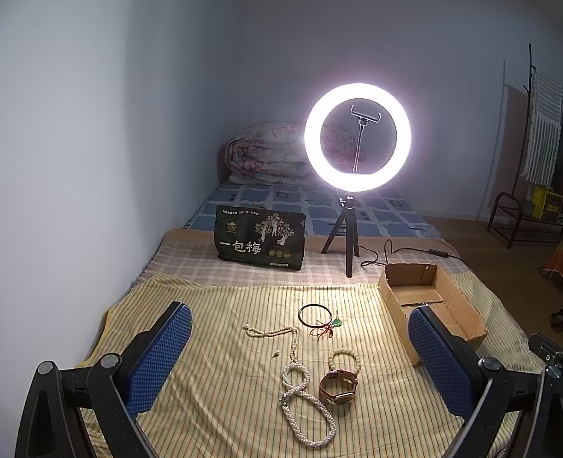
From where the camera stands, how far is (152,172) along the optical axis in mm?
668

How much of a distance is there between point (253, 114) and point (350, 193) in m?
1.318

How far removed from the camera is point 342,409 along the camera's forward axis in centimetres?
33.0

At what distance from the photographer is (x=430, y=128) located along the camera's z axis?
5.537 ft

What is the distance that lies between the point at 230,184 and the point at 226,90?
1.801 ft

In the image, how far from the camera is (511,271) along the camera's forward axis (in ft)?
3.992

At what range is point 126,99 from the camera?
0.477m

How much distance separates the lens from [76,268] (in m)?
0.373

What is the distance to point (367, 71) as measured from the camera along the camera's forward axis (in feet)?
5.045

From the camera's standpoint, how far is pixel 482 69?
1.396 metres

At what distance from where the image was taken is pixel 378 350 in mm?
434

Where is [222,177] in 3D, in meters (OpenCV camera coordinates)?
(-0.329, -0.283, 1.421)

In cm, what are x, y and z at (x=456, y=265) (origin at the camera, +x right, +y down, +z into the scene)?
(55.2, 11.7, 69.7)

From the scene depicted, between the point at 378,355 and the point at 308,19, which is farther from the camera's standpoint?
the point at 308,19

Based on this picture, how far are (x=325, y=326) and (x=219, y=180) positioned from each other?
109.9 centimetres

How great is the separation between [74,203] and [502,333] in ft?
3.077

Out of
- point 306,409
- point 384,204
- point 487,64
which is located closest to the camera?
point 306,409

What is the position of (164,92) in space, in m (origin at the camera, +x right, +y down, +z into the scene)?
(-0.354, -0.405, 0.656)

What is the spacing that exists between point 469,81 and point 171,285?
2.375 metres

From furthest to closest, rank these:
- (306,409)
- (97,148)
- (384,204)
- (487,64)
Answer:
(487,64) > (384,204) > (97,148) > (306,409)

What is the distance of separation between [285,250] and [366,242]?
1.021 feet

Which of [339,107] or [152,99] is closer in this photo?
[339,107]

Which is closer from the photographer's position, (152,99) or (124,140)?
(124,140)
